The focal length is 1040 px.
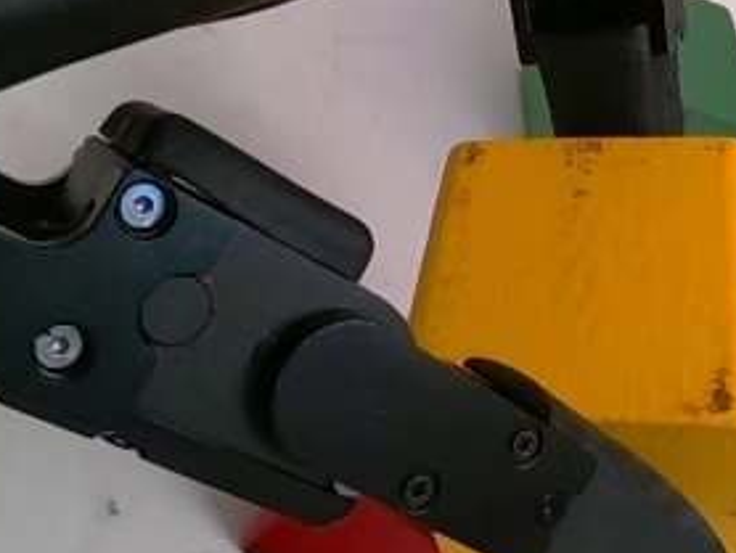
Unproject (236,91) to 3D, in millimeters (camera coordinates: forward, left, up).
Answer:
(221, 28, 40)

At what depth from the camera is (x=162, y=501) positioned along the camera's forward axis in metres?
0.191

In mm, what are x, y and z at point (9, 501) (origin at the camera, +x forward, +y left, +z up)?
(182, 60, -37)

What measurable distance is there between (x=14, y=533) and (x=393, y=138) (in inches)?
4.30

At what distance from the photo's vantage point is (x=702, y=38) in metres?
0.218

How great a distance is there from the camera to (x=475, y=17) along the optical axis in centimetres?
25.1

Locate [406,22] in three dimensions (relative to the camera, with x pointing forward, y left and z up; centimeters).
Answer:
(24.3, -0.9, 6.1)

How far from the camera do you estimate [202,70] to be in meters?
0.220

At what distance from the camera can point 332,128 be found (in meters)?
0.227

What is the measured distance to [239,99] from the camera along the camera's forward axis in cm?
22.1

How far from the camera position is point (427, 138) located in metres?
0.235

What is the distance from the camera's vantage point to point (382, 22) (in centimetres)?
24.1

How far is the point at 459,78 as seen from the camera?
24.3cm
